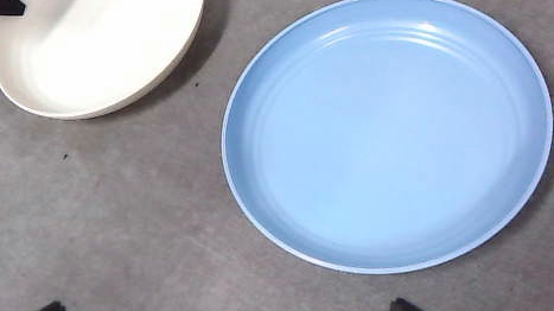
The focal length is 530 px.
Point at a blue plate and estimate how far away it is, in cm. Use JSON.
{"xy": [388, 126], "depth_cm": 35.7}
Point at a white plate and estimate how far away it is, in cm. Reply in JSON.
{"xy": [114, 0], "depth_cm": 47.8}
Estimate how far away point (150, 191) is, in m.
0.40
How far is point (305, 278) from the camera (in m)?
0.34
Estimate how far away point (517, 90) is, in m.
0.33
